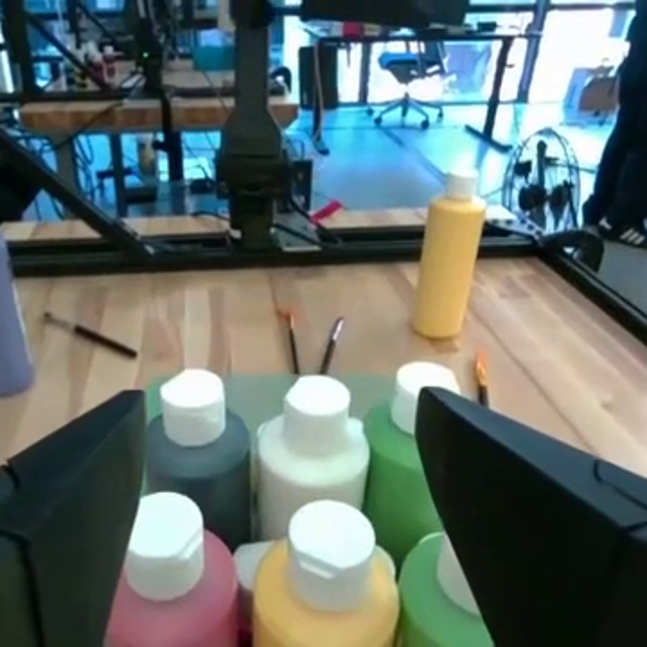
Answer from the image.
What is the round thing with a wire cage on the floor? It is a fan.
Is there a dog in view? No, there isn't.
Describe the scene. A gripper is held over a group of capped plastic bottles in several colours on a wooden table. Some brushes and another bottle are also on the table. Behind it is a bright workshop with desks, an office chair and large windows.
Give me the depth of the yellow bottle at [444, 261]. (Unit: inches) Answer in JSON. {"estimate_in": 21.3}
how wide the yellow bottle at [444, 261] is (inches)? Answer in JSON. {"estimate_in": 1.9}
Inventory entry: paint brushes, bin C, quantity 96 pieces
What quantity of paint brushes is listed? The listed quantity is 96 pieces.
